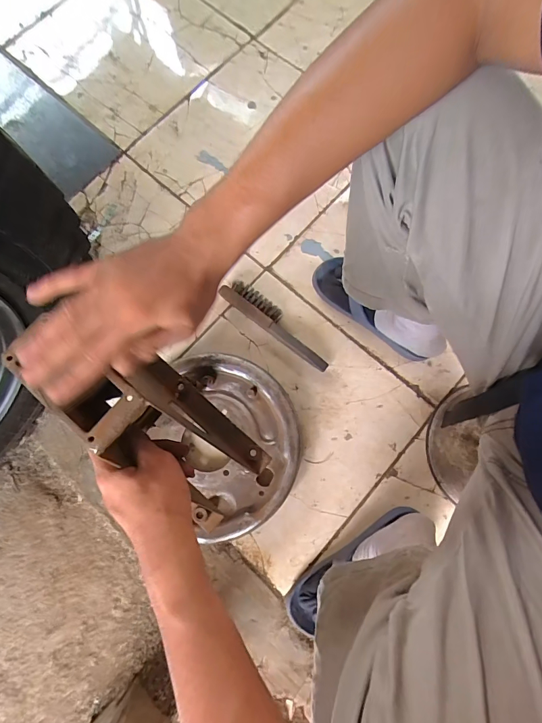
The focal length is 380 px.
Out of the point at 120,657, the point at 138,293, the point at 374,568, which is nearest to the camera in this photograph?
the point at 138,293

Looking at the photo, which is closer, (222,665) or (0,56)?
(222,665)

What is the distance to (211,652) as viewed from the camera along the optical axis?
8.57 inches

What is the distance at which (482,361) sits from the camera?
42.1cm

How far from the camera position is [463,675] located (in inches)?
8.82

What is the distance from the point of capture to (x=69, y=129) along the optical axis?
765 millimetres

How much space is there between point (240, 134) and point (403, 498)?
2.499ft

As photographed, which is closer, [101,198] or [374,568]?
[374,568]

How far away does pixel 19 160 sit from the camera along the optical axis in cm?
33.4

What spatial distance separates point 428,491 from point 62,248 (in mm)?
642

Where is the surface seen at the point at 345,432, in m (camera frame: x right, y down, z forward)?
(0.130, 0.123, 0.657)

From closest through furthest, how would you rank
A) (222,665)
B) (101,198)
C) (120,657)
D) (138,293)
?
1. (222,665)
2. (138,293)
3. (120,657)
4. (101,198)

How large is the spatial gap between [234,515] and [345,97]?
0.556 meters

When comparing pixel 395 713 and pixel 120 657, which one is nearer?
pixel 395 713

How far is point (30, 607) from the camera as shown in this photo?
2.008 ft

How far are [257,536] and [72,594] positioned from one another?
31.6 centimetres

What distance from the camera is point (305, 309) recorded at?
0.711m

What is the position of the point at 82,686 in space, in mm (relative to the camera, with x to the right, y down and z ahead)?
(-293, 503, 586)

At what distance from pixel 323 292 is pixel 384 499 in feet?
1.226

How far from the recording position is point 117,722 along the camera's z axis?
49.2cm

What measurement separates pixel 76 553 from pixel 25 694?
20.7 cm

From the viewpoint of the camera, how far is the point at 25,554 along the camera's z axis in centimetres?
63.2

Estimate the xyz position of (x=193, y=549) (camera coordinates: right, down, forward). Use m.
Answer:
(-0.054, 0.131, 0.264)
